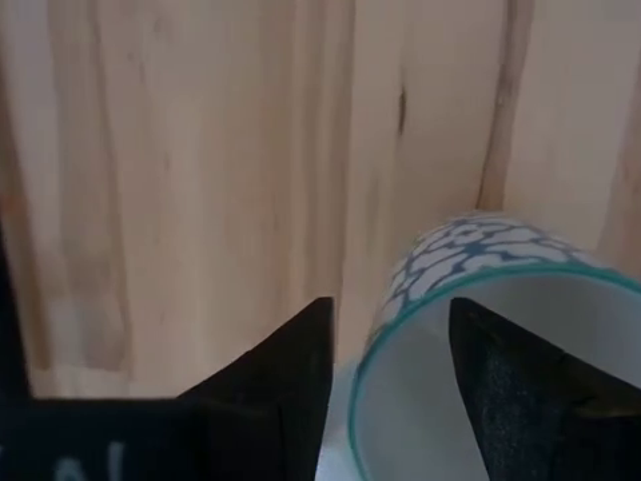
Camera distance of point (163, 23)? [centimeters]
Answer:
19.5 cm
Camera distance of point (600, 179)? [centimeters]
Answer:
17.2 cm
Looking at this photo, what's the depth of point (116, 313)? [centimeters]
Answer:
24.0 cm
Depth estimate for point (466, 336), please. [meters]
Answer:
0.091 m
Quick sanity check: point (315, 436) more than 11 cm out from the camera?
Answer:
Nope
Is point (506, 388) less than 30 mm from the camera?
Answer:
Nope
